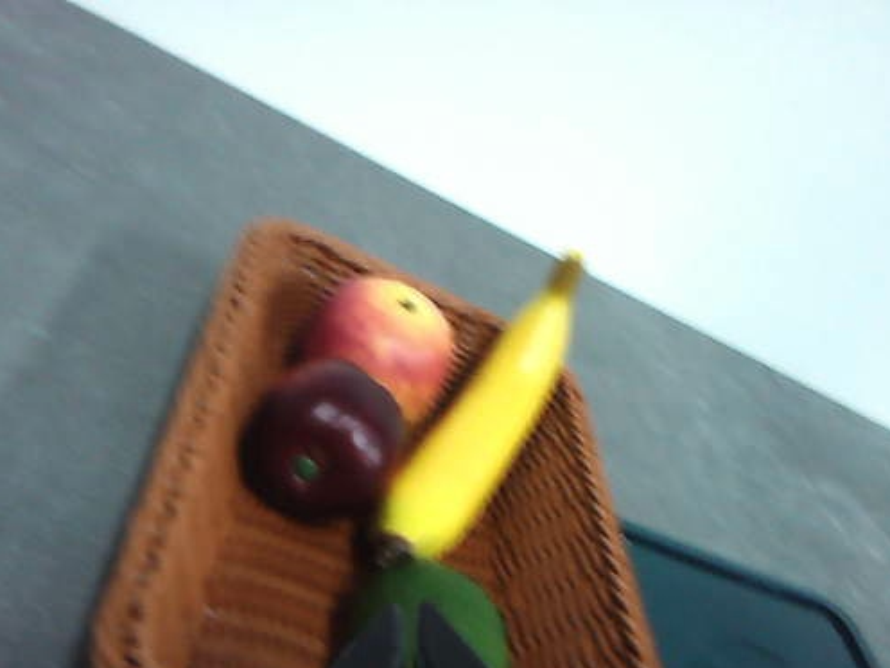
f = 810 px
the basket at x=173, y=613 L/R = left
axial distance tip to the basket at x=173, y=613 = 10.5 cm
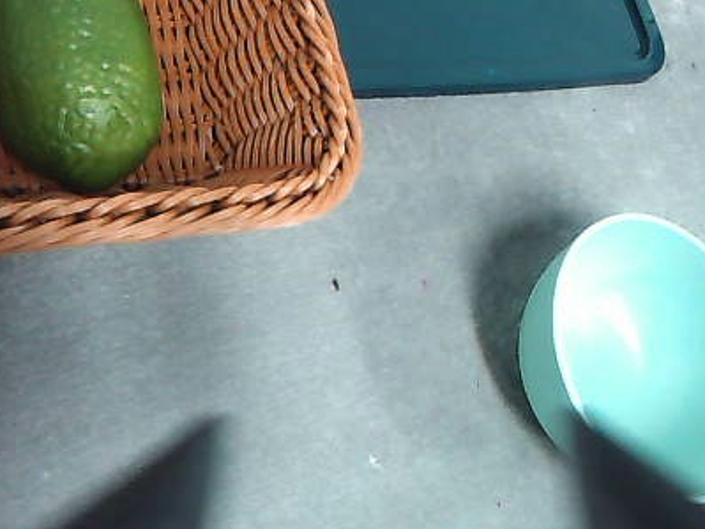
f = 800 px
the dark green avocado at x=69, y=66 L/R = left
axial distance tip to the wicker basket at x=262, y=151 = 18.9 cm
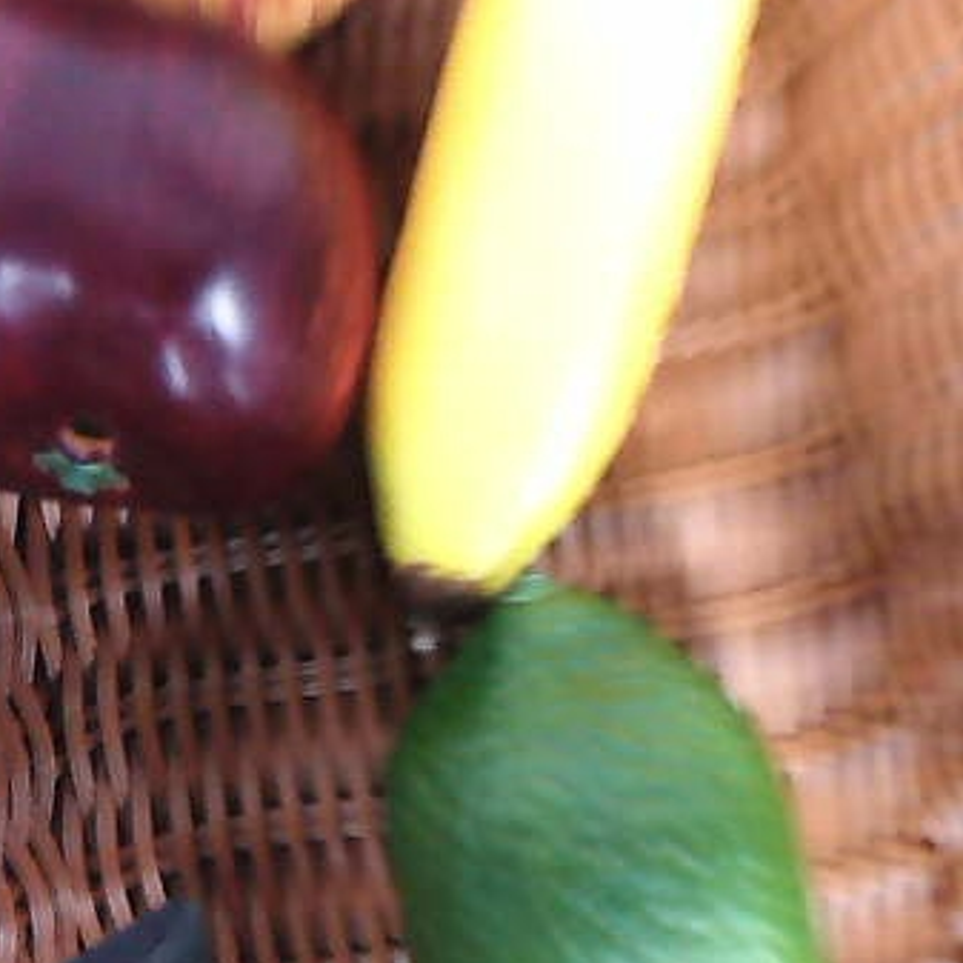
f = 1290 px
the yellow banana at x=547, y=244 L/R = left
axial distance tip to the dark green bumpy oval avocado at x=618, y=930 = 2.0 cm
